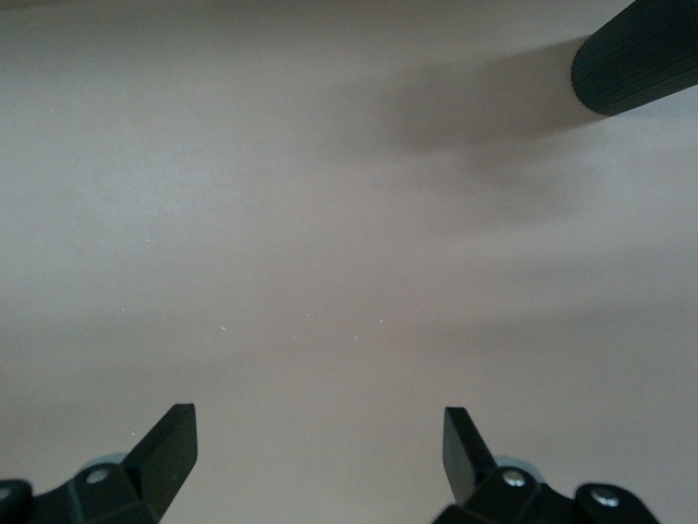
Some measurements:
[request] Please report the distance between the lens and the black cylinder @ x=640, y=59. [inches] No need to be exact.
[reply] 14 in
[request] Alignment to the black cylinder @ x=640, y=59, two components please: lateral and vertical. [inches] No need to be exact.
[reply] 10 in to the right; 8 in up
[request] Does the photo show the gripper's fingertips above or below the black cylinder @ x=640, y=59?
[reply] below
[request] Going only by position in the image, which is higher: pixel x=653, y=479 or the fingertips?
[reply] the fingertips
